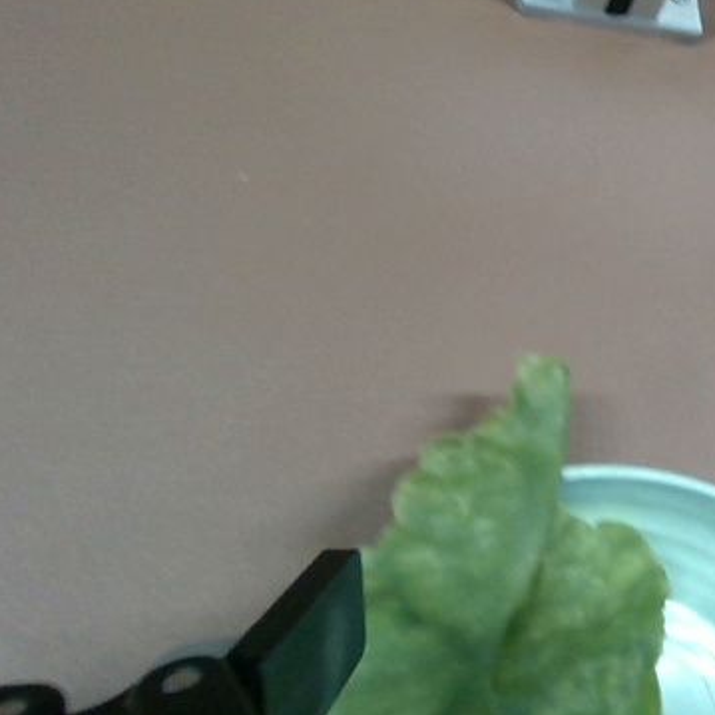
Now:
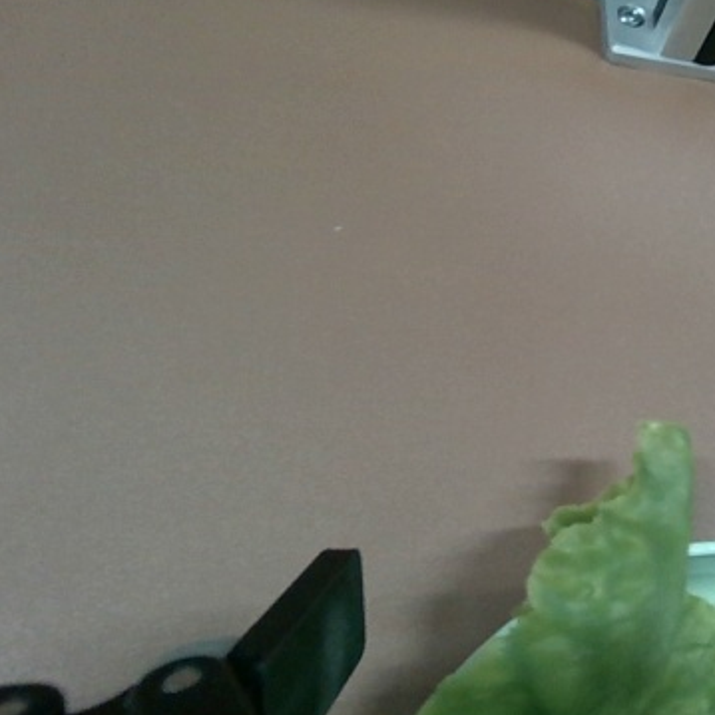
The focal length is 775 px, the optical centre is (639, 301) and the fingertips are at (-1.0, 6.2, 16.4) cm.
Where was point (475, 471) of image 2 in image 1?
[371, 404]
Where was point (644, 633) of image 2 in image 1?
[510, 546]
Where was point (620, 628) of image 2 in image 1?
[486, 541]
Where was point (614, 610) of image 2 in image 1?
[480, 524]
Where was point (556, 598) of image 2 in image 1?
[421, 513]
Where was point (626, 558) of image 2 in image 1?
[494, 479]
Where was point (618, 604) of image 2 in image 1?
[484, 519]
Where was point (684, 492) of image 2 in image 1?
[560, 421]
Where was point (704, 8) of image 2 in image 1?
out of view
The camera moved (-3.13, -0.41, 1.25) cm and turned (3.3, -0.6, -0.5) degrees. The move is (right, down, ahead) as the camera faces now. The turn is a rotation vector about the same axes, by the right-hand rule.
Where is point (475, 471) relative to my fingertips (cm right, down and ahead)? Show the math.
Same point in image 1: (371, 404)
Lens distortion: small
Corrected for the turn = (371, 404) rotated by (-3.3, 0.6, 0.5) degrees = (377, 447)
Shift in x = 377 - 475 = -98 px
Pixels from centre = 377 - 639 = -262 px
Depth = (focal length * move right - pixels from centre * move ahead) / shift = (775 * (-3.13) - (-262) * 1.25) / (-98) = (-2425.75 - (-327.5)) / (-98) = -2098.25 / (-98) = 21.4 cm
Right of the camera = (x - centre x) * depth / focal length = (475 - 639) * 21.4 / 775 = -4.5 cm
Down from the camera = (y - centre y) * depth / focal length = (471 - 301) * 21.4 / 775 = 4.7 cm
Offset = (right, down, depth) - fingertips = (-4.5, 4.7, 21.4) - (-1.0, 6.2, 16.4) = (-3.5, -1.5, 5.0) cm
Is that point where the fingertips would close? no
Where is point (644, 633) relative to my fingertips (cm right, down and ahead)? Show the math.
Same point in image 1: (510, 546)
Lens distortion: small
Corrected for the turn = (510, 546) rotated by (-3.3, 0.6, 0.5) degrees = (513, 594)
Shift in x = 513 - 644 = -131 px
Pixels from centre = 513 - 639 = -126 px
Depth = (focal length * move right - pixels from centre * move ahead) / shift = (775 * (-3.13) - (-126) * 1.25) / (-131) = (-2425.75 - (-157.5)) / (-131) = -2268.25 / (-131) = 17.3 cm
Right of the camera = (x - centre x) * depth / focal length = (644 - 639) * 17.3 / 775 = 0.1 cm
Down from the camera = (y - centre y) * depth / focal length = (633 - 301) * 17.3 / 775 = 7.4 cm
Offset = (right, down, depth) - fingertips = (0.1, 7.4, 17.3) - (-1.0, 6.2, 16.4) = (1.1, 1.2, 0.9) cm
Is that point where the fingertips would close? maybe
